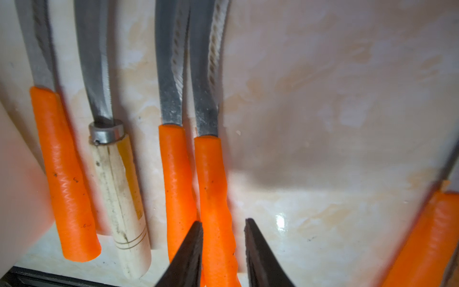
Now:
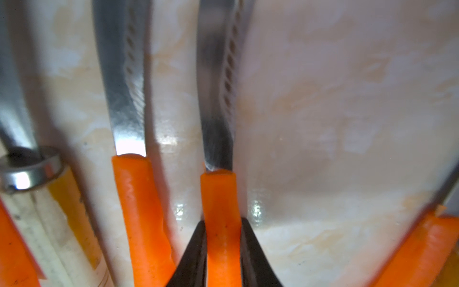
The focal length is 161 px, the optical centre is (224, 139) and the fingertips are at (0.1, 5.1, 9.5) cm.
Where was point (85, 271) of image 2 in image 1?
[133, 218]
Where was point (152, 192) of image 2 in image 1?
[184, 154]
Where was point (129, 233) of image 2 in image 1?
[167, 187]
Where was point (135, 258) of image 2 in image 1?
[170, 210]
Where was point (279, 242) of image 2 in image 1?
[288, 215]
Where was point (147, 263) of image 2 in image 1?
[179, 215]
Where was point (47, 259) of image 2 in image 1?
[111, 200]
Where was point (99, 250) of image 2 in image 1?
[142, 207]
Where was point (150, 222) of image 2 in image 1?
[182, 179]
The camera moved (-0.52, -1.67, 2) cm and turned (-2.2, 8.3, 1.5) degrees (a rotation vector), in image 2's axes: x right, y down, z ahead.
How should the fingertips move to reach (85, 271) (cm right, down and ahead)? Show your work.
In image 1: (133, 218)
Lens distortion: small
Corrected for the turn = (133, 218) rotated by (2.2, -8.3, -1.5) degrees = (104, 221)
Disparity in y = 221 - 271 = -50 px
Pixels from centre = 221 - 139 = 82 px
Depth = (focal length * move down - pixels from centre * move ahead) / disparity = (161 * (-1.67) - 82 * 2) / (-50) = (-268.87 - 164) / (-50) = -432.87 / (-50) = 8.7 cm
Right of the camera ~ -7.5 cm
Down from the camera ~ 6.7 cm
Offset = (right, down, depth) - fingertips = (-7.5, 6.7, 8.7) - (0.1, 5.1, 9.5) = (-7.6, 1.6, -0.8) cm
Would closing now pinch that exact spot? no
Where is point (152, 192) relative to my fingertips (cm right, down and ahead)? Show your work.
In image 1: (184, 154)
Lens distortion: small
Corrected for the turn = (184, 154) rotated by (2.2, -8.3, -1.5) degrees = (159, 150)
Disparity in y = 150 - 192 = -42 px
Pixels from centre = 150 - 139 = 11 px
Depth = (focal length * move down - pixels from centre * move ahead) / disparity = (161 * (-1.67) - 11 * 2) / (-42) = (-268.87 - 22) / (-42) = -290.87 / (-42) = 6.9 cm
Right of the camera ~ -3.1 cm
Down from the camera ~ 2.1 cm
Offset = (right, down, depth) - fingertips = (-3.1, 2.1, 6.9) - (0.1, 5.1, 9.5) = (-3.2, -3.0, -2.6) cm
Would closing now pinch that exact spot? no
